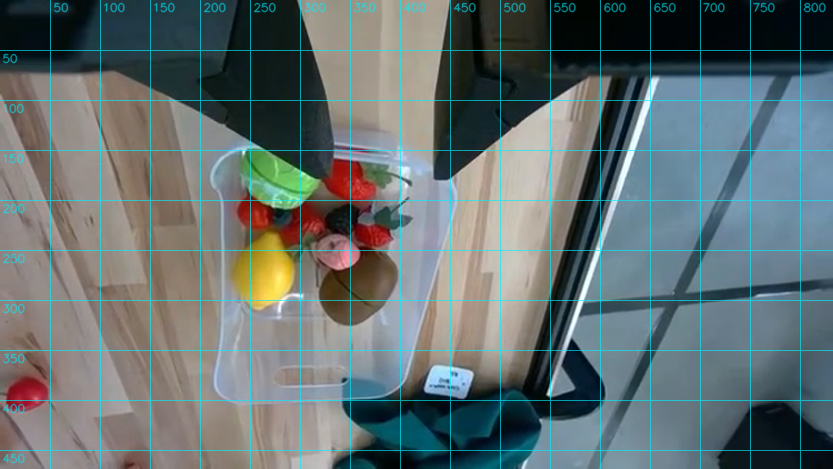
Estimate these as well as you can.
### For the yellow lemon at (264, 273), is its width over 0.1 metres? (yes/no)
No

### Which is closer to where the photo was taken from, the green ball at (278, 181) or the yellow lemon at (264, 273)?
The green ball

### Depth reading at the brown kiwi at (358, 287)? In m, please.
0.313 metres

